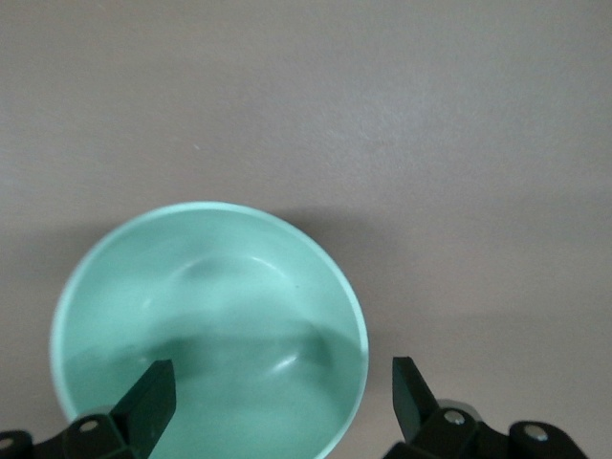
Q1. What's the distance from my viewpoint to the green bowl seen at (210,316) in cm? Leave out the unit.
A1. 19.9

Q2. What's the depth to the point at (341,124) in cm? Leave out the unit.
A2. 19.4

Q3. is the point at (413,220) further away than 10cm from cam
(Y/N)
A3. Y

